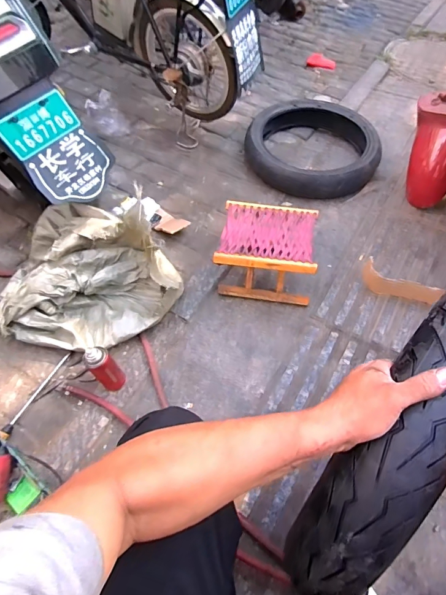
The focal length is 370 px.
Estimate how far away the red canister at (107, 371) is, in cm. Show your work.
Opposite edges: (87, 348), (120, 389)
Actual size: about 13.3 cm
Size in the image = sqrt((120 - 87)^2 + (389 - 348)^2) = 53 px
Depth = focal length * actual size / size in the image = 370 * 13.3 / 53 = 92.8 cm
